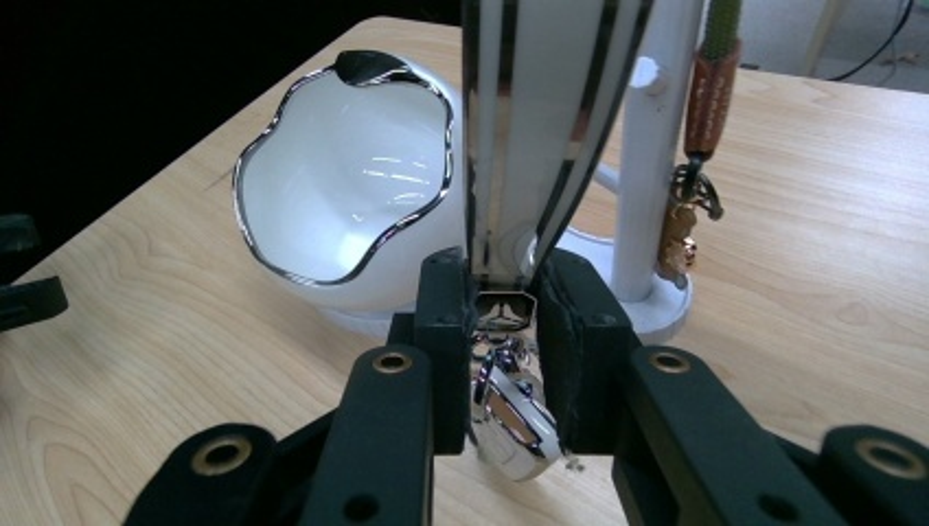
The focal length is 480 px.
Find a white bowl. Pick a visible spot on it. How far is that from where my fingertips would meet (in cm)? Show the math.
Where the fingertips would meet: pixel (501, 290), depth ≈ 11.2 cm
White bowl: pixel (349, 187), depth ≈ 28.9 cm
Forward = object depth - fingertip depth = 28.9 - 11.2 = 17.7 cm
Right of the fingertips ≈ -7.8 cm
Down from the fingertips ≈ -5.2 cm
Total distance = sqrt(forward^2 + right^2 + down^2) = sqrt(17.7^2 + (-7.8)^2 + (-5.2)^2) = 20.0 cm
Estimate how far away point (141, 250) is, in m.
0.36
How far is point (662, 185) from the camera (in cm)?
18.2
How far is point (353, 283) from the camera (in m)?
0.21
